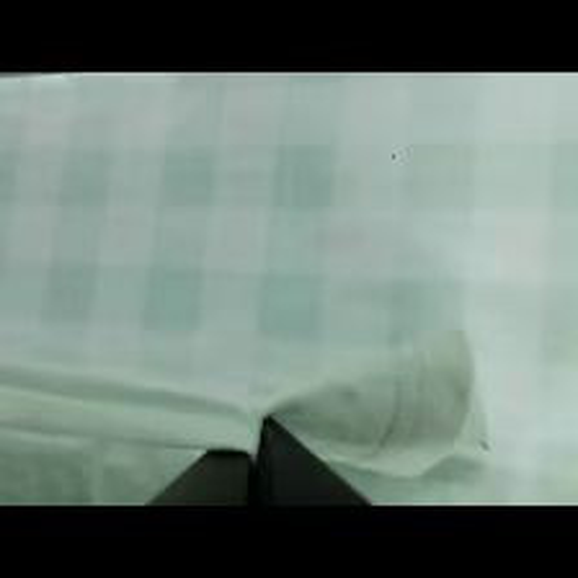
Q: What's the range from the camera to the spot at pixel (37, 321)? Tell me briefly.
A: Around 41.7 cm.
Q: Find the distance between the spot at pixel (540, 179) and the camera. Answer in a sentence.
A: It's about 32.5 cm away.
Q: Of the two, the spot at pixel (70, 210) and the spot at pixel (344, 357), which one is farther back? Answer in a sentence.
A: The more distant is the spot at pixel (70, 210).
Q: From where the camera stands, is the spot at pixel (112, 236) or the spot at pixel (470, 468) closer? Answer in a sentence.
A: The closer one is the spot at pixel (470, 468).
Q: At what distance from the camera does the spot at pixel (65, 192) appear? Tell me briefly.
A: Approximately 42.1 cm.
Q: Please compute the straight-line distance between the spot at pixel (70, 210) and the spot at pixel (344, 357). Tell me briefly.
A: 22.0 cm or so.
